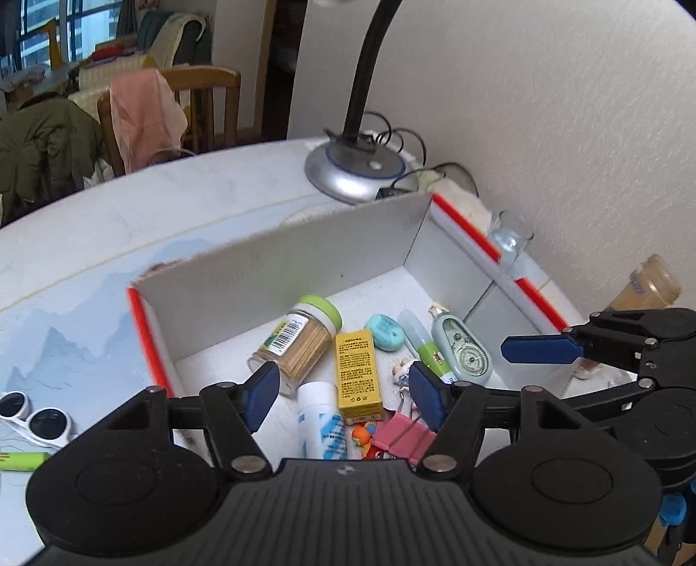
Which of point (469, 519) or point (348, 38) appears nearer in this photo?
point (469, 519)

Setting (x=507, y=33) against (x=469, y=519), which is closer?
(x=469, y=519)

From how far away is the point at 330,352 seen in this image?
292mm

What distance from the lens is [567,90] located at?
0.344 metres

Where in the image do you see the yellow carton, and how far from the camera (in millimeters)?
(359,377), 240 millimeters

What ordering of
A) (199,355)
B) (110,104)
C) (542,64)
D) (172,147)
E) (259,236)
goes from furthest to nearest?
(172,147) > (110,104) > (542,64) > (199,355) > (259,236)

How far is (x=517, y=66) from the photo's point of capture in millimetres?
391

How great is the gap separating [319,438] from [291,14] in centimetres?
443.4

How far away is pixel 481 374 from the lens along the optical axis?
0.965 feet

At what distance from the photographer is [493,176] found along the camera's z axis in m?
0.529

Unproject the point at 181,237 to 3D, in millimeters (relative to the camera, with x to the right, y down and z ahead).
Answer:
(-194, -62, 349)

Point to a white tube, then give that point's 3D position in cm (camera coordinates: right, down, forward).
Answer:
[322,429], at (-1.6, 9.8, 21.5)

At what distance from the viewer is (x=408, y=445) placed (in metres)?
0.233

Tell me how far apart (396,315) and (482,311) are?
0.292 ft

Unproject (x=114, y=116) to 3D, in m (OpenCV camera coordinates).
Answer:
(-0.660, -0.495, 0.659)

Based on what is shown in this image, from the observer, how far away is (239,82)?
0.815 metres

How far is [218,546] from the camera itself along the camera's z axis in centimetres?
3.7

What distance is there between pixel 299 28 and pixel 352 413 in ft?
12.981

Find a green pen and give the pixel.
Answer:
(24,460)

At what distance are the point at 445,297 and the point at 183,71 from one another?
0.971 metres
